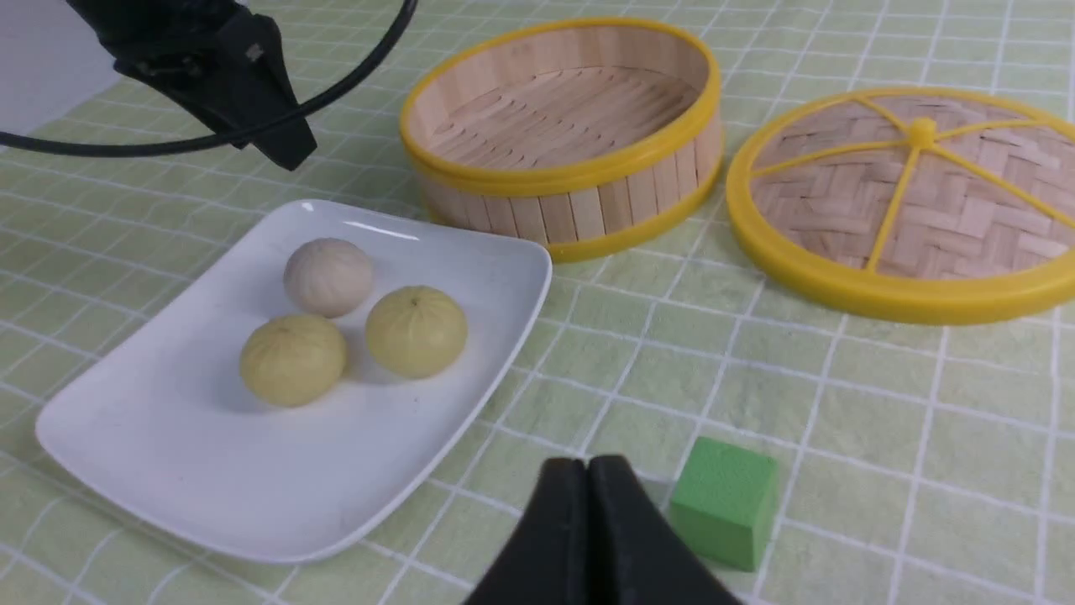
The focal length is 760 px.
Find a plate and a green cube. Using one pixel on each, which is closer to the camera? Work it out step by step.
Plate: pixel (266, 481), depth ≈ 39.5 cm
Green cube: pixel (722, 511), depth ≈ 30.6 cm
Depths: 30.6 < 39.5
Closer: green cube
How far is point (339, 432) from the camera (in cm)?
41.2
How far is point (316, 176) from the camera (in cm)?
64.7
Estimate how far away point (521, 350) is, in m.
0.447
